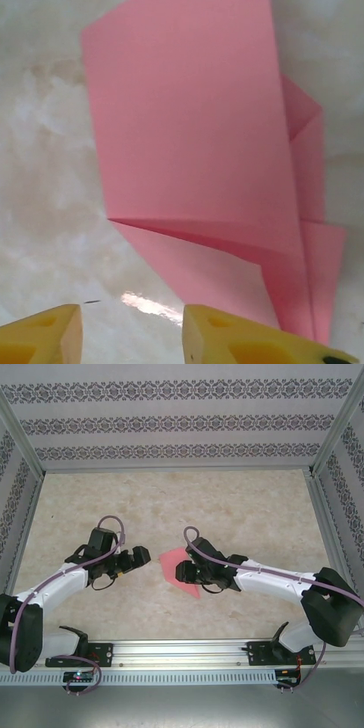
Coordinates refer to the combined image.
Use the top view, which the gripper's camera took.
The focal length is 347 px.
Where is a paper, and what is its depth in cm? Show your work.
Position in the image: (193, 125)
Opposite edges: (102, 186), (322, 145)
Size in the image = √((322 − 102)² + (186 − 145)²) = 224 px
Actual size ≈ 10.2 cm
Depth = focal length × actual size / size in the image = 347 × 10.2 / 224 = 15.8 cm
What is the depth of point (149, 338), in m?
0.17
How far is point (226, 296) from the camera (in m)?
0.15
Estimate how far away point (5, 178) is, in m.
0.21
